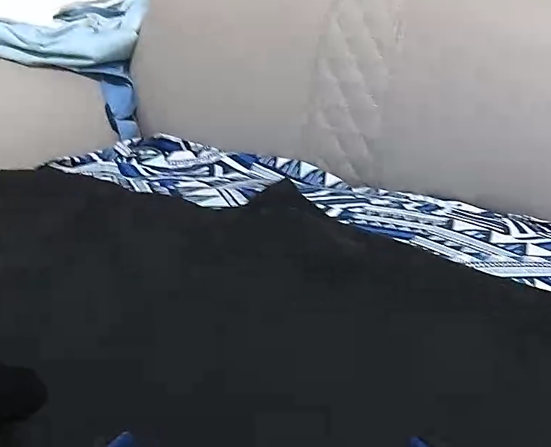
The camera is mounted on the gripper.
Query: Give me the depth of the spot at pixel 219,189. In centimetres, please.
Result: ~47.7 cm
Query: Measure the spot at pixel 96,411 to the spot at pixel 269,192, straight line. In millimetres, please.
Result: ~195 mm
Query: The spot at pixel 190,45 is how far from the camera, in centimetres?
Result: ~66.1 cm
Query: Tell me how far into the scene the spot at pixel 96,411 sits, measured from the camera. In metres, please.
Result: ~0.171 m
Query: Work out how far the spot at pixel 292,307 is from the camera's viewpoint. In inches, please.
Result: ~8.4 in
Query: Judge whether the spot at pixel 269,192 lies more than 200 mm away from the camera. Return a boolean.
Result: True
